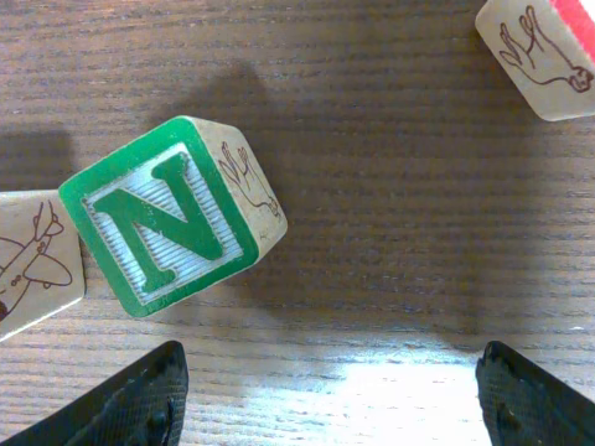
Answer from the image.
Seen from the camera, the surface at (288, 333) lies at a depth of 4.2 inches.
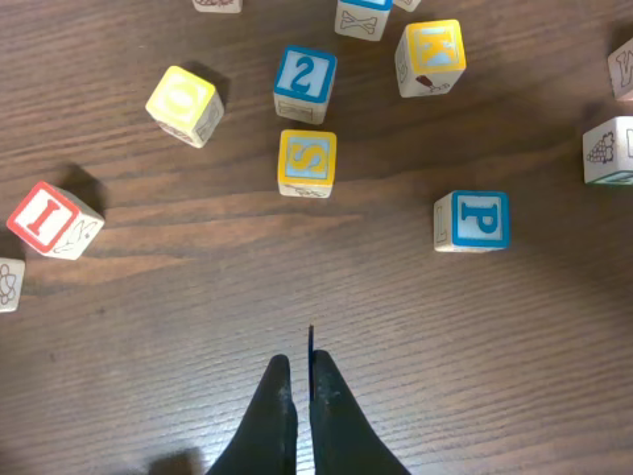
Seen from the camera, the surface at (79, 95) lies at a depth of 10.2 inches.
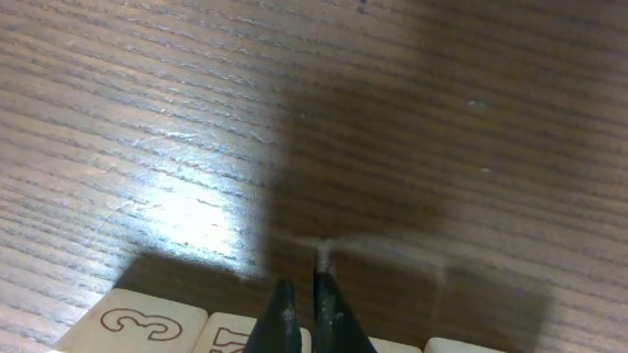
Seen from the camera, the surface at (580, 162) lies at a depth of 4.3 inches.
